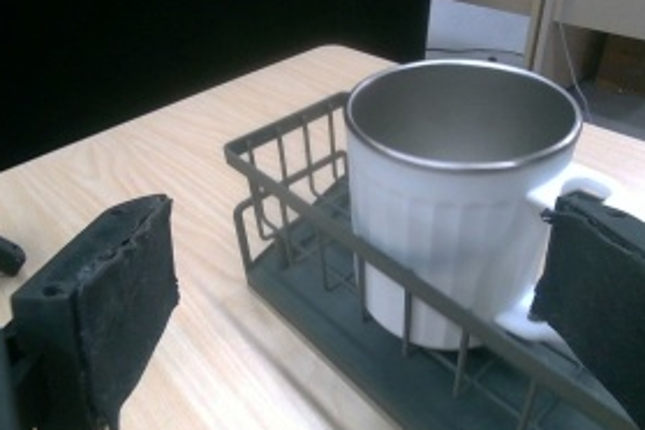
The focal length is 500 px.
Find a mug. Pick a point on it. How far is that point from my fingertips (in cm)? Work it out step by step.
Where the fingertips would meet: at (351, 216), depth ≈ 11.2 cm
Mug: at (463, 125), depth ≈ 23.3 cm
Forward = object depth - fingertip depth = 23.3 - 11.2 = 12.1 cm
Right of the fingertips ≈ 6.2 cm
Down from the fingertips ≈ -3.5 cm
Total distance = √(forward² + right² + down²) = √(12.1² + 6.2² + (-3.5)²) = 14.0 cm
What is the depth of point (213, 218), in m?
0.386
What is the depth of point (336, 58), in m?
0.622
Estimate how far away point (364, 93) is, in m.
0.210
